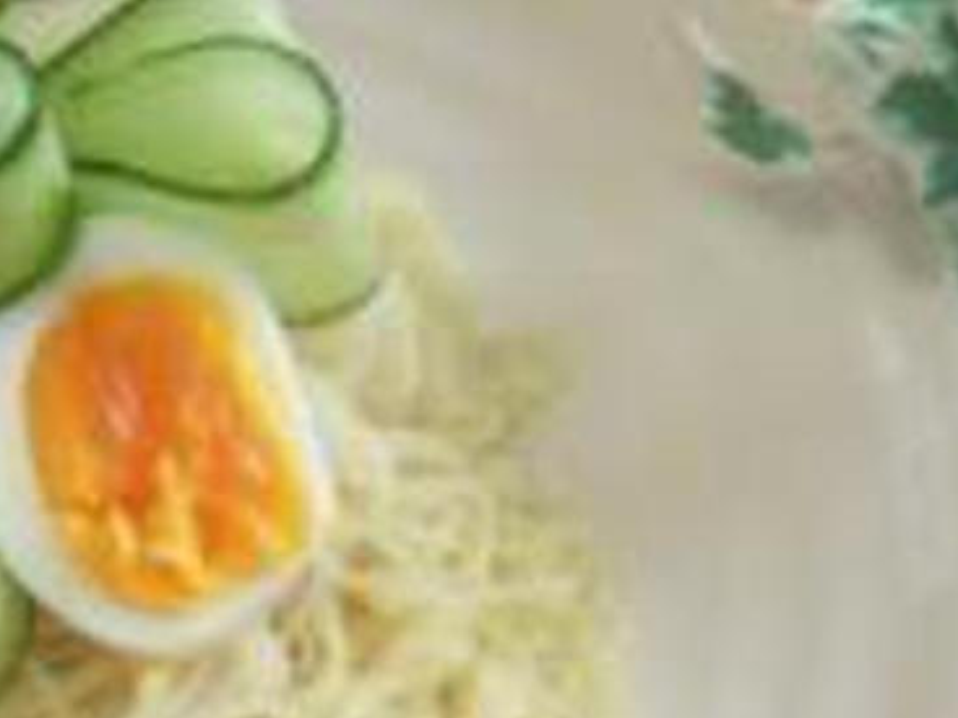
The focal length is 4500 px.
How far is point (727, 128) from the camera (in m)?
0.598
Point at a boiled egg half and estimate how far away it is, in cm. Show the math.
Position in the image: (136, 440)
Edges: (63, 269), (225, 633)
Size in the image = sqrt((225 - 63)**2 + (633 - 269)**2) = 398 px
Real size ~ 4.9 cm
Distance = focal length * real size / size in the image = 4500 * 4.9 / 398 = 55.4 cm
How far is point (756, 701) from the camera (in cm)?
56.7
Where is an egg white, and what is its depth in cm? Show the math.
Position in the image: (11, 461)
Edges: (84, 227), (167, 654)
Size in the image = sqrt((167 - 84)**2 + (654 - 227)**2) = 435 px
Real size ~ 5.3 cm
Distance = focal length * real size / size in the image = 4500 * 5.3 / 435 = 54.8 cm
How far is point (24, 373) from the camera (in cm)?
54.9
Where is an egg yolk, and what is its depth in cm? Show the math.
Position in the image: (162, 443)
Edges: (102, 284), (217, 591)
Size in the image = sqrt((217 - 102)**2 + (591 - 284)**2) = 328 px
Real size ~ 4.0 cm
Distance = focal length * real size / size in the image = 4500 * 4.0 / 328 = 54.9 cm
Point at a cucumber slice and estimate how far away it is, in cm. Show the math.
Position in the image: (235, 165)
Edges: (97, 81), (381, 269)
Size in the image = sqrt((381 - 97)**2 + (269 - 81)**2) = 341 px
Real size ~ 4.2 cm
Distance = focal length * real size / size in the image = 4500 * 4.2 / 341 = 55.4 cm
